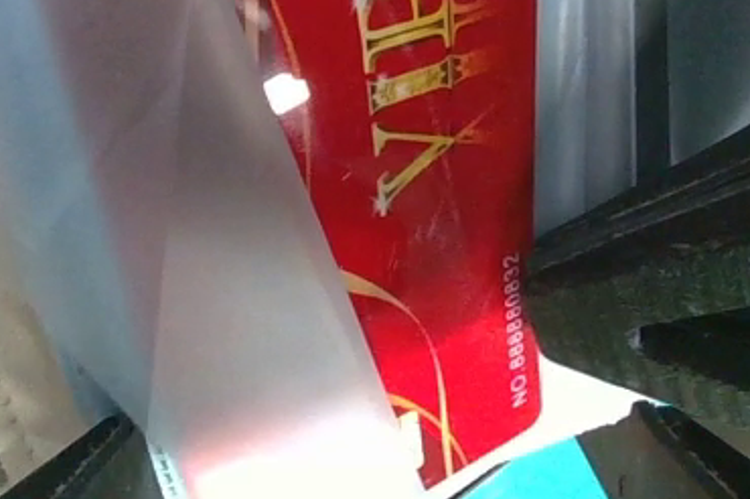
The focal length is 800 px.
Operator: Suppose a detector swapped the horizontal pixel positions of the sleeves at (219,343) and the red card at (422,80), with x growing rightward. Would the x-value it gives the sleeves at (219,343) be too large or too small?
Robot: too large
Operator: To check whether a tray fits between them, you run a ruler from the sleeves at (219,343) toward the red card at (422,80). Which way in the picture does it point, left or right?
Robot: right
